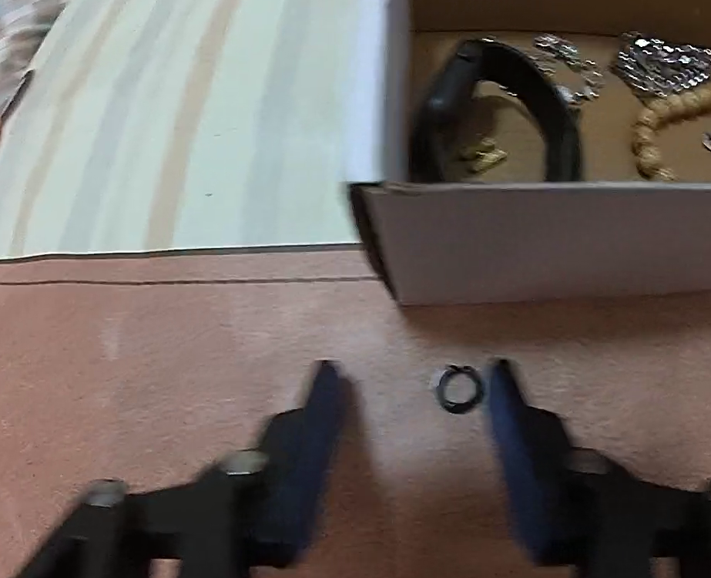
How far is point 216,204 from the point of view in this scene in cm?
16.4

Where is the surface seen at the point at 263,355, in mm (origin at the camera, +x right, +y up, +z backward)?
(-29, -21, -143)

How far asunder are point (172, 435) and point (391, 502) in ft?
0.235

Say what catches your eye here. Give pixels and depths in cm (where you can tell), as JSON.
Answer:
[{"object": "black band", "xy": [551, 103]}, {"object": "small black ring", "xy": [459, 390]}, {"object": "wooden bead bracelet", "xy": [702, 107]}, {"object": "striped cloth", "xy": [193, 111], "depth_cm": 18.2}, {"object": "white cardboard box", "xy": [640, 242], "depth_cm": 8.7}]

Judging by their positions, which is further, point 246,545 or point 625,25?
point 625,25

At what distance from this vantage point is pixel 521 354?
130 millimetres

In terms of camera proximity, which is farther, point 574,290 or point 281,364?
point 281,364

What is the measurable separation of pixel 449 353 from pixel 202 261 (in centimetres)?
8.8

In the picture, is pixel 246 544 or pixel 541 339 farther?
pixel 541 339

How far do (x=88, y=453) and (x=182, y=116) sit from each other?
138 millimetres

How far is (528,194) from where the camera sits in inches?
2.78

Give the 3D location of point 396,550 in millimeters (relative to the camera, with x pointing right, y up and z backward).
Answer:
(9, -74, -119)

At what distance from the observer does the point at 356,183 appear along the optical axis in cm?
7.5

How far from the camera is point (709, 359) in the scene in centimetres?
11.7

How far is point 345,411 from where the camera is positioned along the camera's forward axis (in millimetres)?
134

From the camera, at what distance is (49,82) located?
21.5 centimetres

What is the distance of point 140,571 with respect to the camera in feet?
0.217

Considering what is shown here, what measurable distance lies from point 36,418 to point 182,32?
0.623ft
